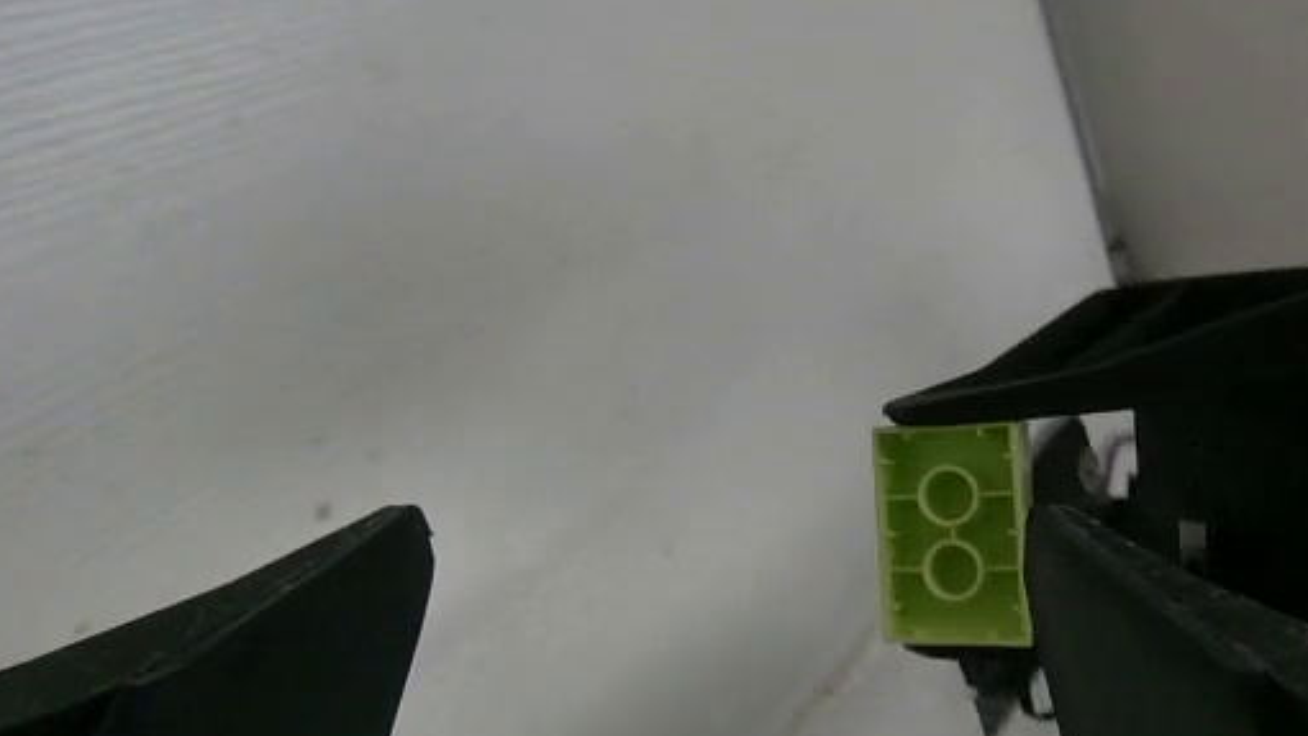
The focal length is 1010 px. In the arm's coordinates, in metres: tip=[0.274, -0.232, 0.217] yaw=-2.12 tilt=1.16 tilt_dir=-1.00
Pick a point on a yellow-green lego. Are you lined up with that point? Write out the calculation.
Yellow-green lego: pixel (952, 483)
Where the gripper would land, going straight down: (249, 519)
Gap right in the image ≈ 0.078 m
Gap up in the image ≈ 0.008 m
Image right, in the arm's axes = (cos(yaw), sin(yaw)) = (cos(-2.12), sin(-2.12)) = (-0.522, -0.853)
Image up, in the arm's axes = (-sin(yaw), cos(yaw)) = (0.853, -0.522)
Move = gap right · image right + gap up · image up = 0.078 · (-0.522, -0.853) + 0.008 · (0.853, -0.522) = (-0.034, -0.071) m
Goal = tip + move = (0.274, -0.232) + (-0.034, -0.071) = (0.240, -0.303) m
Length of the move = √((-0.034)² + (-0.071)²) = 0.079 m
Lined up (within 0.02 m)? 0.079 ≥ 0.02, so no
